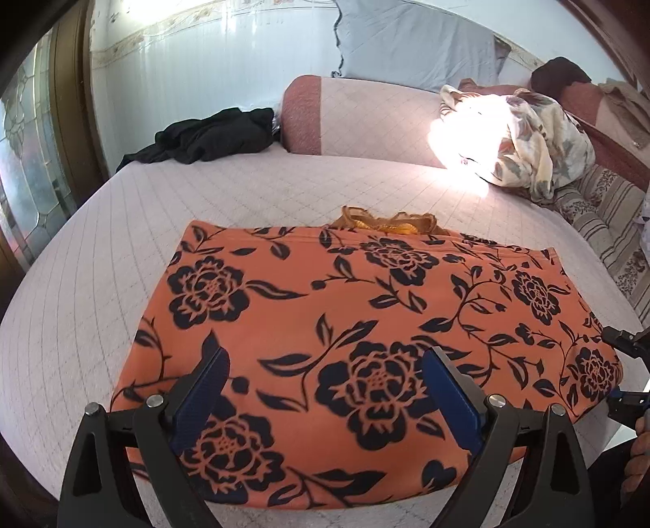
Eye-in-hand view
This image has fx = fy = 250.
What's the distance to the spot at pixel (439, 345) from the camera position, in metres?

0.162 metres

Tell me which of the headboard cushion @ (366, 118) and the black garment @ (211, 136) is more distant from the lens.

The headboard cushion

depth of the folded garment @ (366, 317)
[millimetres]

179 millimetres

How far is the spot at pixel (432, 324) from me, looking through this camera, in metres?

0.177 metres

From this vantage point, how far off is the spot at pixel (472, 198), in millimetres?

420 millimetres

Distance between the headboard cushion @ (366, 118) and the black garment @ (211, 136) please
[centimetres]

36.8 centimetres

